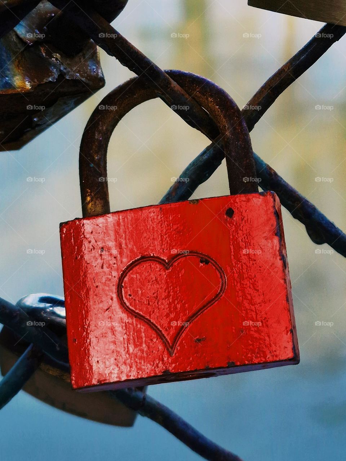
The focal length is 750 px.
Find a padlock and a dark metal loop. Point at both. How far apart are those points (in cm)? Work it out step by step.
Padlock: pixel (175, 266), depth ≈ 13.1 cm
Dark metal loop: pixel (141, 95), depth ≈ 14.6 cm
Offset across the image ≈ 3.3 cm
Depth offset = 14.6 - 13.1 = 1.5 cm
Distance = √(offset across the image² + depth offset²) = √(3.3² + 1.5²) = 3.6 cm
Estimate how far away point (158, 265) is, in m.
0.132
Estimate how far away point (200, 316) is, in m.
0.129
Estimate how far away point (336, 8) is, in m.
0.151
